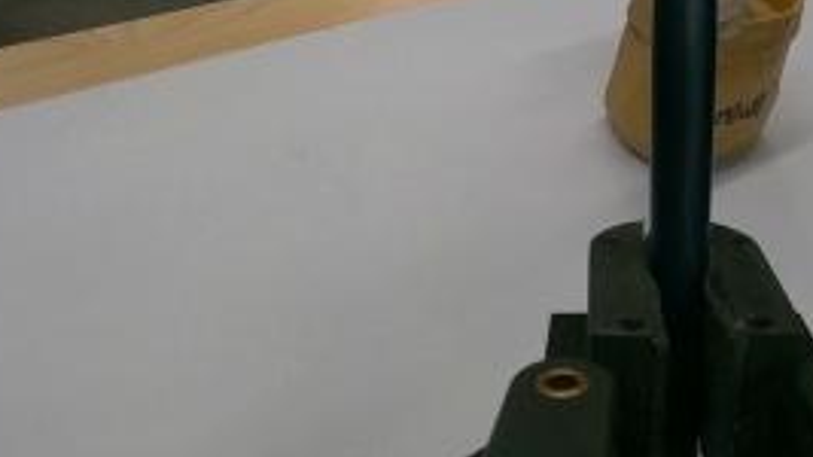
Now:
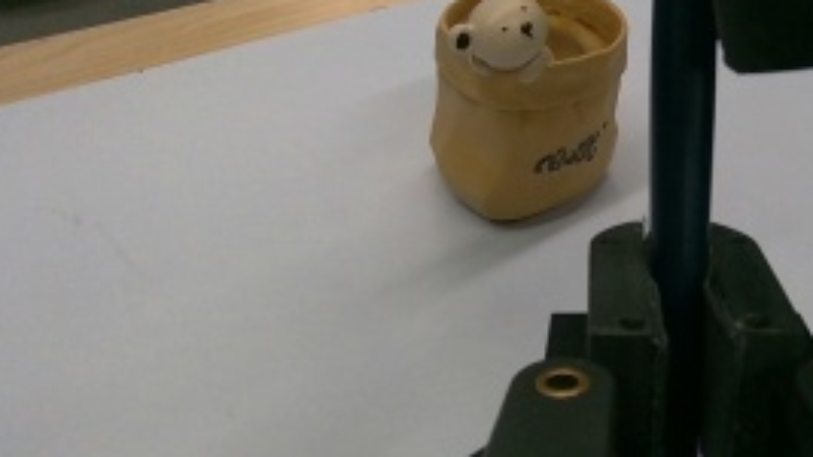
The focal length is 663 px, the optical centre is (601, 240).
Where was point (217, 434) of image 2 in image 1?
[454, 338]
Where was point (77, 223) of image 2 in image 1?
[300, 158]
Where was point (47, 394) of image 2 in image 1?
[305, 298]
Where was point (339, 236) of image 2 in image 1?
[528, 177]
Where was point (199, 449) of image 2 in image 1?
[440, 350]
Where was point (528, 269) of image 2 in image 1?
hidden
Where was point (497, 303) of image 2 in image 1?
hidden
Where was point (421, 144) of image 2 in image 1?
[587, 101]
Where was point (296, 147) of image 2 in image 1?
[476, 100]
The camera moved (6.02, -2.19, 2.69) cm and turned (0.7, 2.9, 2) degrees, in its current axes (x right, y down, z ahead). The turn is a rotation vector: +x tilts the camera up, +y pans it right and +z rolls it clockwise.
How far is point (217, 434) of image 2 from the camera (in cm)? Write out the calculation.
Match in image 1: (454, 338)
Lens distortion: small
Without the rotation = (454, 338) rotated by (-0.7, -2.9, -2) degrees = (422, 353)
Disparity in x = 422 - 217 = 205 px
Pixels from centre = 422 - 601 = -179 px
Depth = (focal length * move right - pixels from centre * move ahead) / disparity = (663 * 6.02 - (-179) * 2.69) / 205 = (3991.26 - (-481.51)) / 205 = 4472.77 / 205 = 21.8 cm
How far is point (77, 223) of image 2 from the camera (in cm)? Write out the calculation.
Match in image 1: (300, 158)
Lens distortion: small
Without the rotation = (300, 158) rotated by (-0.7, -2.9, -2) degrees = (256, 176)
Disparity in x = 256 - 77 = 179 px
Pixels from centre = 256 - 601 = -345 px
Depth = (focal length * move right - pixels from centre * move ahead) / disparity = (663 * 6.02 - (-345) * 2.69) / 179 = (3991.26 - (-928.05)) / 179 = 4919.31 / 179 = 27.5 cm
